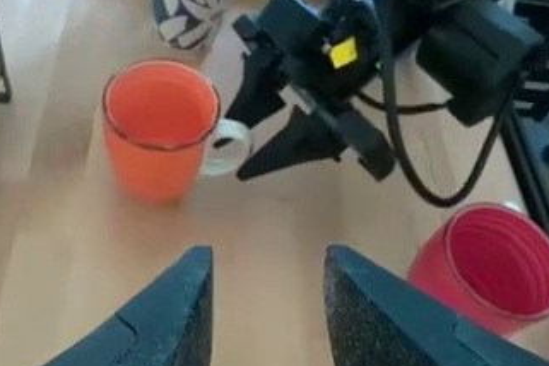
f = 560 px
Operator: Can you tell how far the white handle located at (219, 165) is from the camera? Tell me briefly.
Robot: Approximately 47.5 cm.
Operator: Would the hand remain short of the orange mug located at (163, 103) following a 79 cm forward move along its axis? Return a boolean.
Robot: false
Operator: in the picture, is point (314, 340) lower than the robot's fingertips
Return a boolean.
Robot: True.
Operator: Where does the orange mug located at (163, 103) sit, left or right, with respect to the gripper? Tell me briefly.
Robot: Hmm, left.
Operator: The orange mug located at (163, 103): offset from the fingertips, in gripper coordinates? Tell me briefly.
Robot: It's 5.4 cm left, 4.8 cm down and 34.8 cm forward.
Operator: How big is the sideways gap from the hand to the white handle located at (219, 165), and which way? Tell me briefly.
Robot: 0.8 cm left, roughly.
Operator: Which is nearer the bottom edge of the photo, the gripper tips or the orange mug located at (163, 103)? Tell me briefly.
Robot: The gripper tips are closer to the bottom edge than the orange mug located at (163, 103).
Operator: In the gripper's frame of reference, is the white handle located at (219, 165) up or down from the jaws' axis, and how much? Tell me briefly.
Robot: Go 10.3 cm down.
